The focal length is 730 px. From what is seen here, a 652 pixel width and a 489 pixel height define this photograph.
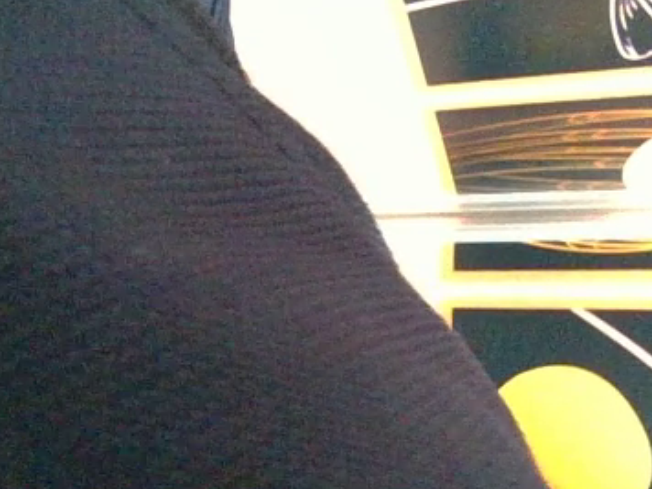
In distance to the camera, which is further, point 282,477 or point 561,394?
point 561,394

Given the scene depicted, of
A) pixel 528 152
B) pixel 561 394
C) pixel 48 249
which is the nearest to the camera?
pixel 48 249

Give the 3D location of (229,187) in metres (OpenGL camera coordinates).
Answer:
(-0.010, 0.006, -0.073)

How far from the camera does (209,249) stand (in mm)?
68

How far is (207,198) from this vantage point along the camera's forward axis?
2.79 inches

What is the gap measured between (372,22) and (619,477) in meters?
0.532

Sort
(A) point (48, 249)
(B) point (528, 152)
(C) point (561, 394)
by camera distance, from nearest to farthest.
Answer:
(A) point (48, 249) → (B) point (528, 152) → (C) point (561, 394)

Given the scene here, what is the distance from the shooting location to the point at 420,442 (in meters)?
0.070

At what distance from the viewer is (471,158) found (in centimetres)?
73.2

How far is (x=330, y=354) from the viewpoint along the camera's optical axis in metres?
0.069

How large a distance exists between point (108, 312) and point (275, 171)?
2.5 cm

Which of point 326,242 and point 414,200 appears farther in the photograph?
point 414,200

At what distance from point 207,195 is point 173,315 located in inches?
0.55

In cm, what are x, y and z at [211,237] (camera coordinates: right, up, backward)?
(-1.1, 0.1, -6.9)

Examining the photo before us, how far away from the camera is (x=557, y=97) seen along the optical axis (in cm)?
60.8

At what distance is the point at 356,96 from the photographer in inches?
23.97

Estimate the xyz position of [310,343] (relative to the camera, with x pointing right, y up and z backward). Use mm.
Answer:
(-2, -9, -69)

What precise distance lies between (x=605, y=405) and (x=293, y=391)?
0.783 meters

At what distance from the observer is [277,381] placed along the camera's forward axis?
0.065 m

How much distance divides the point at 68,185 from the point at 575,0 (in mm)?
483

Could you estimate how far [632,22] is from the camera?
0.507 m

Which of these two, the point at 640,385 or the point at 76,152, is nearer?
the point at 76,152
